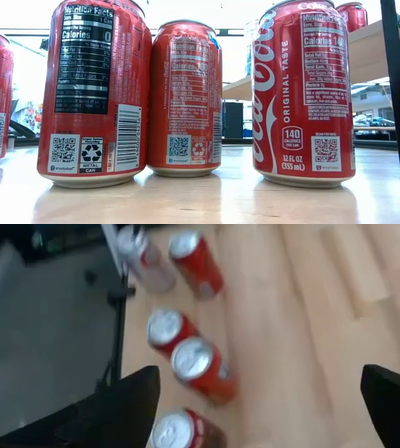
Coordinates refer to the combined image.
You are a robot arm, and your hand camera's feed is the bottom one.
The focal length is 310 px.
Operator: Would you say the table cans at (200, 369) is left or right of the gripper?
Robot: left
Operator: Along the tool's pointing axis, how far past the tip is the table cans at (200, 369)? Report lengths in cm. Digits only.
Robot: 24
